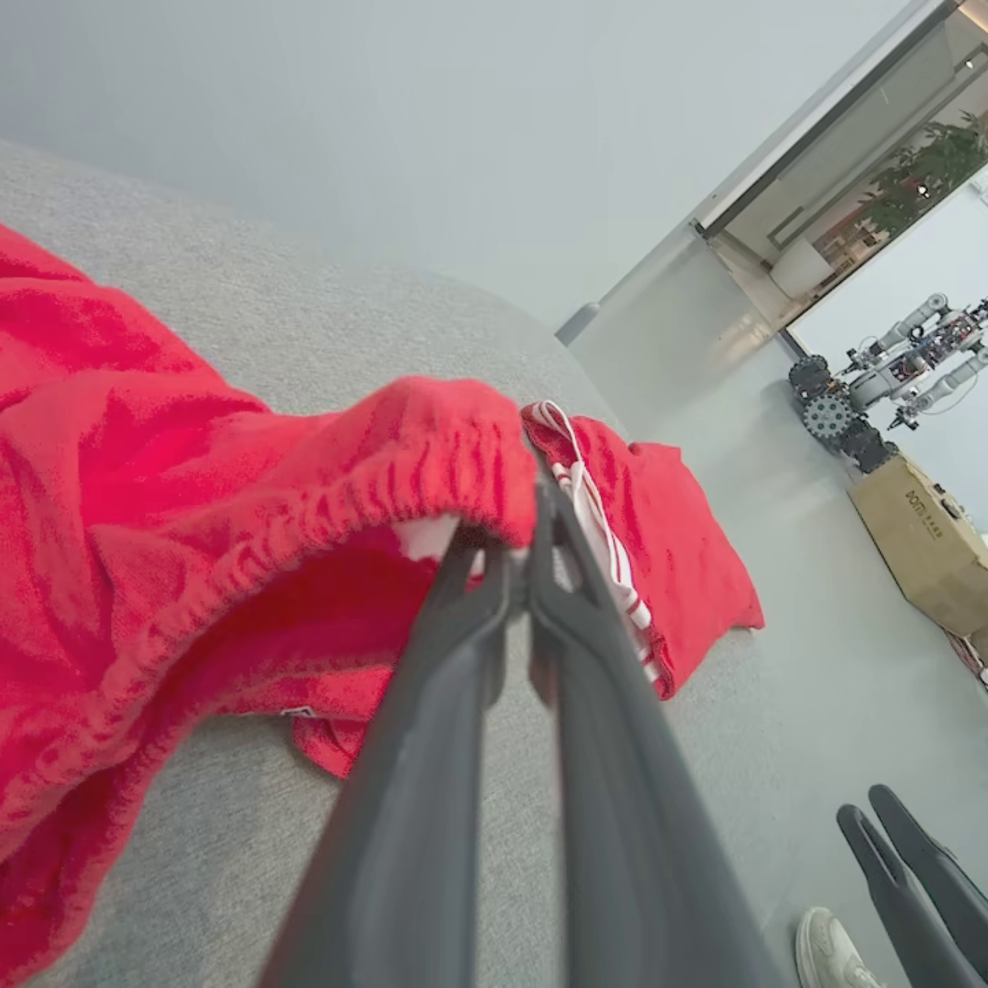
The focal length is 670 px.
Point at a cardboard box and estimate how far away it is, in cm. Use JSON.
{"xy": [957, 587], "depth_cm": 223.1}
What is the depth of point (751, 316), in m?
3.788
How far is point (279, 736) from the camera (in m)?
0.205
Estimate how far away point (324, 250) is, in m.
0.402
